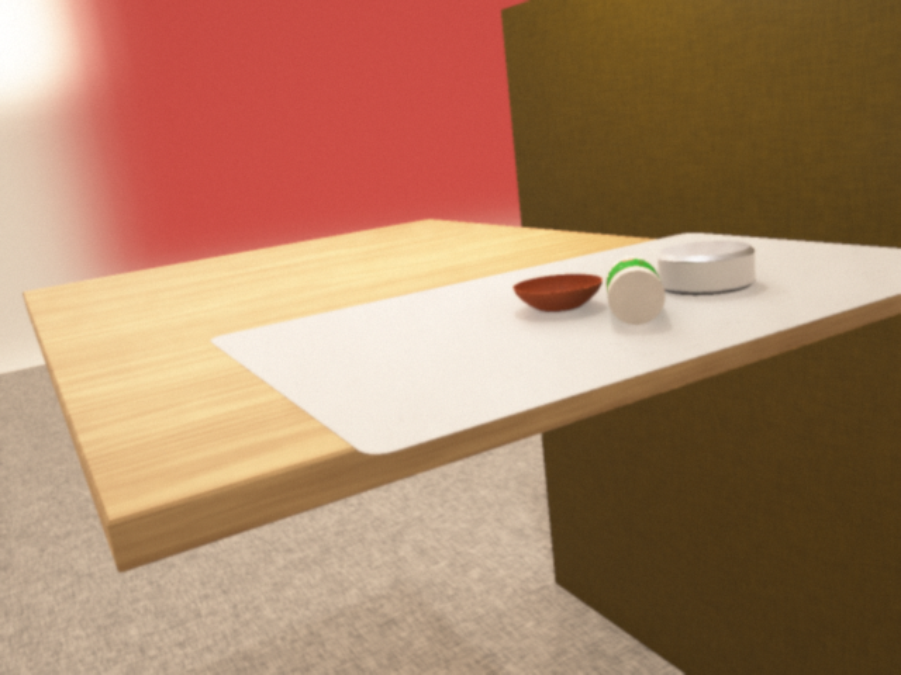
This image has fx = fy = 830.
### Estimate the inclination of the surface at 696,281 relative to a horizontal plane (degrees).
90°.

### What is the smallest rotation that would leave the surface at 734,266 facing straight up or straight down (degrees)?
90°.

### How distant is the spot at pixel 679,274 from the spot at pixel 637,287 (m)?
0.10 meters.

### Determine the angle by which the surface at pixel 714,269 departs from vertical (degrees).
0°.

